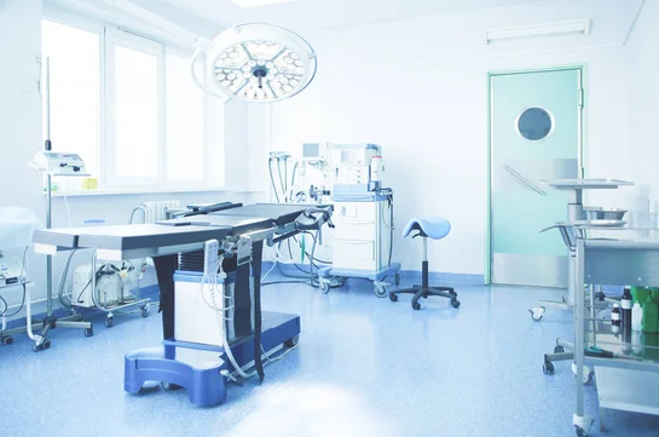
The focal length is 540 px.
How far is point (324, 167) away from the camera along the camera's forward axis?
523cm

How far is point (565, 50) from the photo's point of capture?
496 centimetres

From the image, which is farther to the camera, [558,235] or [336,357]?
[558,235]

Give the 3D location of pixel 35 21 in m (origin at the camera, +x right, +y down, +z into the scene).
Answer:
(-2.03, -1.36, 3.71)

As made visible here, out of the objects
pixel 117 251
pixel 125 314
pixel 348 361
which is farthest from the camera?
pixel 125 314

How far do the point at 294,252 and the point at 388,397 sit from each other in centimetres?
354

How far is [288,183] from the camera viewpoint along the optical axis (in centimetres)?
607

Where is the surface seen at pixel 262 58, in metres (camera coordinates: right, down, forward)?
(-0.24, -0.59, 1.98)

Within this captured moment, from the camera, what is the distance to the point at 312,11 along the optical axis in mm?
5232

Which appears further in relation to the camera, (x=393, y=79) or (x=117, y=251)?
(x=393, y=79)

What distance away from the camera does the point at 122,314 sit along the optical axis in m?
4.15

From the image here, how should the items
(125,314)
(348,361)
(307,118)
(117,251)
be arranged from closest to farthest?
(117,251) < (348,361) < (125,314) < (307,118)

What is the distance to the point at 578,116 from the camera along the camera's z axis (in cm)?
497

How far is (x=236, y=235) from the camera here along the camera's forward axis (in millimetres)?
2414

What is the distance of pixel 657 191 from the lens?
3390 millimetres

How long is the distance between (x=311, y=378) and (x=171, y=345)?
2.42 feet

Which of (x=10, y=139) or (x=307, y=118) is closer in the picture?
(x=10, y=139)

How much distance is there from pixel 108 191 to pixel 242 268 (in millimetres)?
2078

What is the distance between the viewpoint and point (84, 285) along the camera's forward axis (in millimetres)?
3839

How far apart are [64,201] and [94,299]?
792mm

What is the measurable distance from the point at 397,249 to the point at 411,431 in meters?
3.52

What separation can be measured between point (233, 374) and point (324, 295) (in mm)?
2254

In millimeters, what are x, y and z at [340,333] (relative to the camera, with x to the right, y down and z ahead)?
(74, 782, 3682)
